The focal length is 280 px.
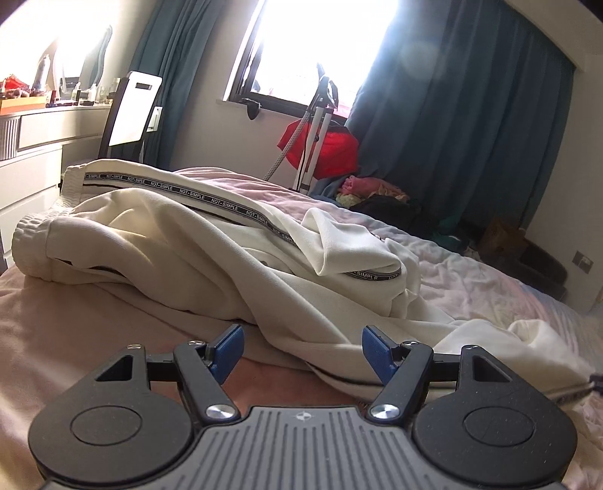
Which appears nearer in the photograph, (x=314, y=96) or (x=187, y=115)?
(x=314, y=96)

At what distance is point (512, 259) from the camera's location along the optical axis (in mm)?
1121

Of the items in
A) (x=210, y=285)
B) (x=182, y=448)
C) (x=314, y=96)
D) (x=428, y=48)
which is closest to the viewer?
(x=182, y=448)

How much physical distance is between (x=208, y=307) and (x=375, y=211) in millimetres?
1094

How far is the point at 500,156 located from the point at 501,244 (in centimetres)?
62.1

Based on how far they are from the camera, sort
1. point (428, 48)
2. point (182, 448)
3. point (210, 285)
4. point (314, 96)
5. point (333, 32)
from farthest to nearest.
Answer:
point (333, 32) > point (428, 48) > point (314, 96) > point (210, 285) > point (182, 448)

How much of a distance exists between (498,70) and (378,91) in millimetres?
925

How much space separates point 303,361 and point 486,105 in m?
1.961

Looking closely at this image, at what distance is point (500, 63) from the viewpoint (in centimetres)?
116.3

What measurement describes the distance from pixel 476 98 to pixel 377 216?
1.159 m

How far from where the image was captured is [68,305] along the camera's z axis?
18.7 centimetres

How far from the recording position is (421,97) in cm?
136.6

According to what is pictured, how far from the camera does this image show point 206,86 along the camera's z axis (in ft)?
4.854

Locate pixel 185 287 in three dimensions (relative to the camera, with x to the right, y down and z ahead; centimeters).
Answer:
(-10.5, 2.2, 23.2)

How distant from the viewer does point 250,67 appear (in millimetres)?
1521

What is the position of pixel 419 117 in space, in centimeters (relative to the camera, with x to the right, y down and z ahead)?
(69.6, -88.2, 143.6)

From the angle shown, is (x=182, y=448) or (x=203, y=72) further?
(x=203, y=72)

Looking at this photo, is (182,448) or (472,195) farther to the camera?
(472,195)

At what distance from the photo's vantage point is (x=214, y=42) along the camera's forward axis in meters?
1.342

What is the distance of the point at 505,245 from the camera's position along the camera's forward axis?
4.751 feet

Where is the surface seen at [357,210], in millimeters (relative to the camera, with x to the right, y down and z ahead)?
(243, -238, 1263)

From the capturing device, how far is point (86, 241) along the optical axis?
0.190 meters

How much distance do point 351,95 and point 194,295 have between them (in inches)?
68.85
